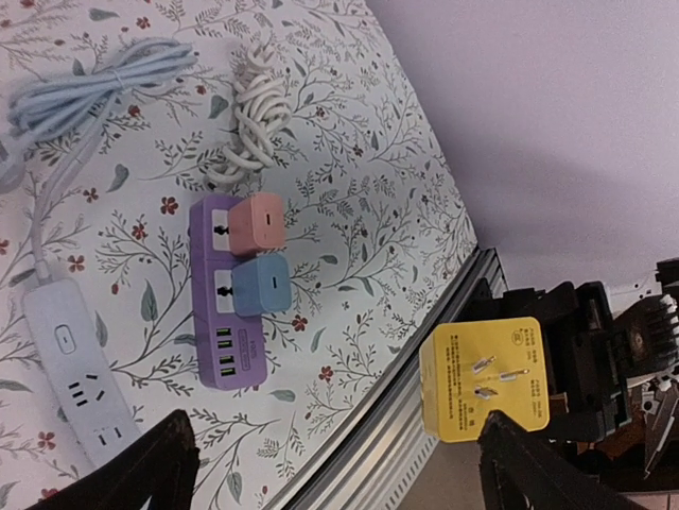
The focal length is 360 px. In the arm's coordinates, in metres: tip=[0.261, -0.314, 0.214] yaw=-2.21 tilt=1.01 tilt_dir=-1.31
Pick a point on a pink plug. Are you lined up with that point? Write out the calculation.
Pink plug: at (256, 220)
Spot straight below the gripper: (141, 376)
Gap right in the picture: about 0.055 m
Gap up in the picture: about 0.119 m
Picture right, in the arm's axes = (cos(yaw), sin(yaw)) = (cos(-2.21), sin(-2.21)) = (-0.597, -0.803)
Picture up, in the arm's axes = (-sin(yaw), cos(yaw)) = (0.803, -0.597)
Move = gap right * picture right + gap up * picture up = 0.055 * (-0.597, -0.803) + 0.119 * (0.803, -0.597) = (0.063, -0.115) m
Goal = tip + move = (0.261, -0.314) + (0.063, -0.115) = (0.324, -0.429) m
Distance to move = sqrt(0.063^2 + (-0.115)^2) = 0.131 m
Lined up (within 0.02 m)? 0.131 >= 0.02, so no
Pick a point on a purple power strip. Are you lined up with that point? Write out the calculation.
Purple power strip: at (229, 339)
Spot straight below the gripper: (141, 376)
Gap right in the picture: about 0.062 m
Gap up in the picture: about 0.035 m
Picture right, in the arm's axes = (cos(yaw), sin(yaw)) = (cos(-2.21), sin(-2.21)) = (-0.597, -0.803)
Picture up, in the arm's axes = (-sin(yaw), cos(yaw)) = (0.803, -0.597)
Move = gap right * picture right + gap up * picture up = 0.062 * (-0.597, -0.803) + 0.035 * (0.803, -0.597) = (-0.009, -0.071) m
Goal = tip + move = (0.261, -0.314) + (-0.009, -0.071) = (0.252, -0.385) m
Distance to move = sqrt((-0.009)^2 + (-0.071)^2) = 0.072 m
Lined up (within 0.02 m)? 0.072 >= 0.02, so no
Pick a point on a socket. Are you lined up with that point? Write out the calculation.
Socket: at (86, 388)
Spot straight below the gripper: (141, 376)
Gap right in the picture: about -0.046 m
Gap up in the picture: about -0.009 m
Picture right, in the arm's axes = (cos(yaw), sin(yaw)) = (cos(-2.21), sin(-2.21)) = (-0.597, -0.803)
Picture up, in the arm's axes = (-sin(yaw), cos(yaw)) = (0.803, -0.597)
Move = gap right * picture right + gap up * picture up = -0.046 * (-0.597, -0.803) + (-0.009) * (0.803, -0.597) = (0.020, 0.042) m
Goal = tip + move = (0.261, -0.314) + (0.020, 0.042) = (0.281, -0.272) m
Distance to move = sqrt(0.020^2 + 0.042^2) = 0.047 m
Lined up (within 0.02 m)? 0.047 >= 0.02, so no
